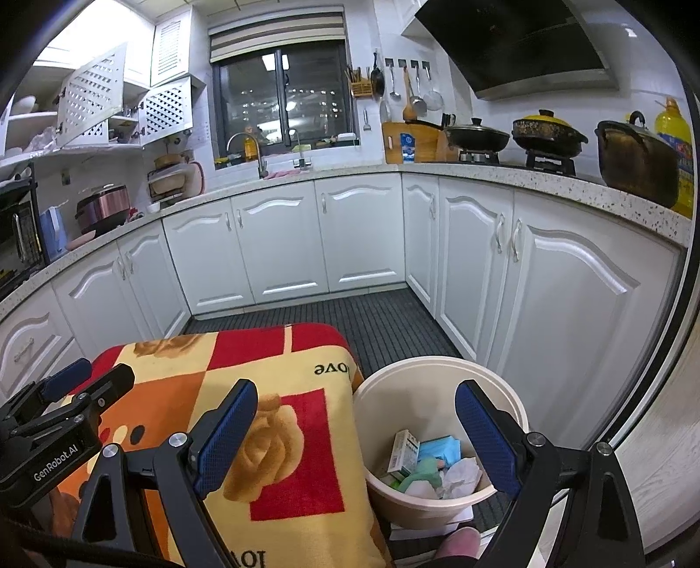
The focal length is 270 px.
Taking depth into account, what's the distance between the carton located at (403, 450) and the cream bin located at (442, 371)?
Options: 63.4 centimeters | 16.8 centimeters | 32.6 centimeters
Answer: 16.8 centimeters
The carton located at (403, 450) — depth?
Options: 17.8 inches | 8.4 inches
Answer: 17.8 inches
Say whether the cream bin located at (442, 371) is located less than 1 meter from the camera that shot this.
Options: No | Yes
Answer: Yes
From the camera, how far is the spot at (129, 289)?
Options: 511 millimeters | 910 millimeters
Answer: 910 millimeters
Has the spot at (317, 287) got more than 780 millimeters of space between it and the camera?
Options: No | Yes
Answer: Yes
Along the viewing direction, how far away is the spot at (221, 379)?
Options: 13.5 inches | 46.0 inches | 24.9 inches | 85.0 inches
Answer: 13.5 inches
